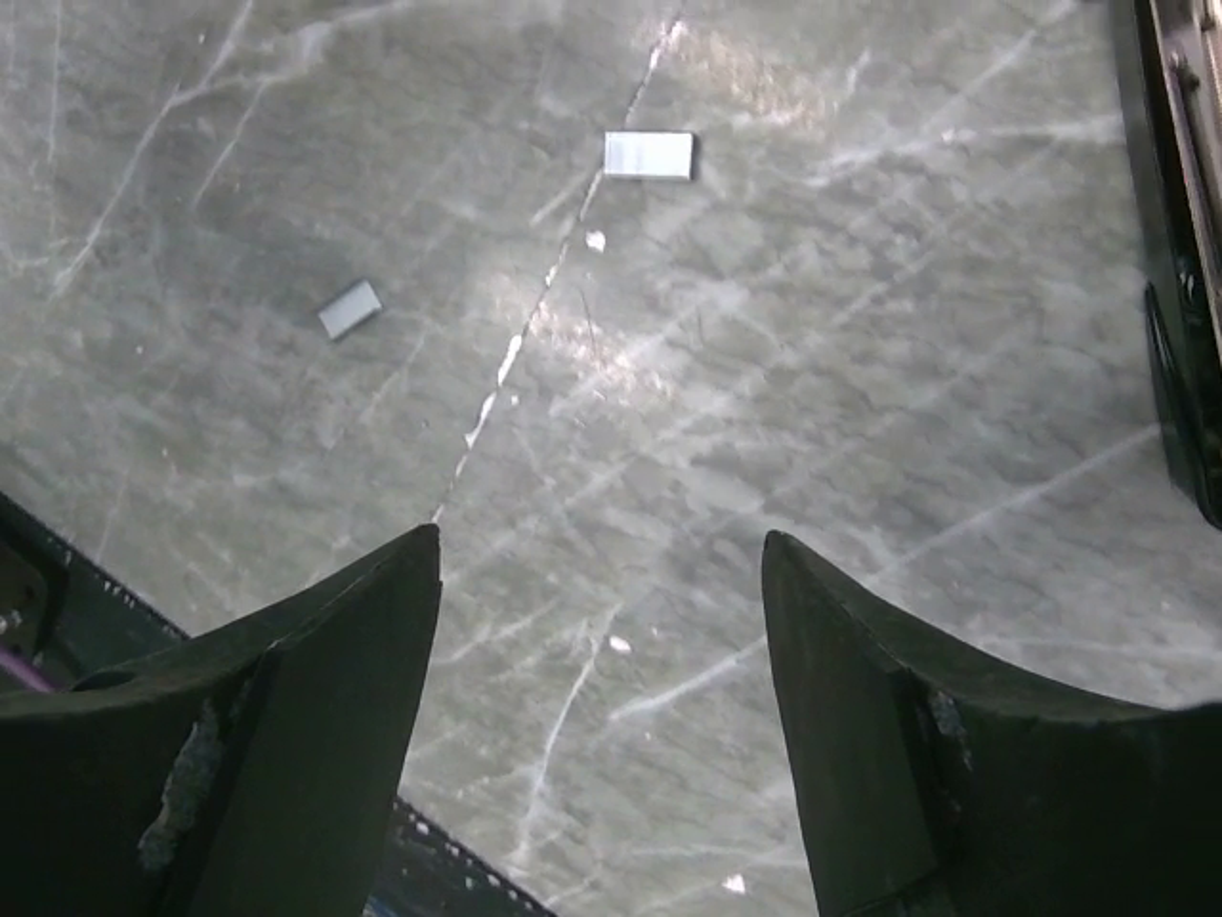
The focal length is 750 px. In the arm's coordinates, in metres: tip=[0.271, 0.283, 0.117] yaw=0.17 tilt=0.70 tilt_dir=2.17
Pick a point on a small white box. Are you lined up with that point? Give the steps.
Small white box: at (634, 153)
Where the gripper would land if lowered vertically: (717, 436)
Gap right in the image ≈ -0.027 m
Gap up in the image ≈ 0.087 m
Image right, in the arm's axes = (cos(yaw), sin(yaw)) = (cos(0.17), sin(0.17)) = (0.986, 0.169)
Image up, in the arm's axes = (-sin(yaw), cos(yaw)) = (-0.169, 0.986)
Move = gap right × image right + gap up × image up = -0.027 × (0.986, 0.169) + 0.087 × (-0.169, 0.986) = (-0.041, 0.081) m
New position = tip + move = (0.271, 0.283) + (-0.041, 0.081) = (0.230, 0.364) m
Length of the move = √((-0.041)² + 0.081²) = 0.091 m
Lined up (within 0.02 m)? 0.091 ≥ 0.02, so no
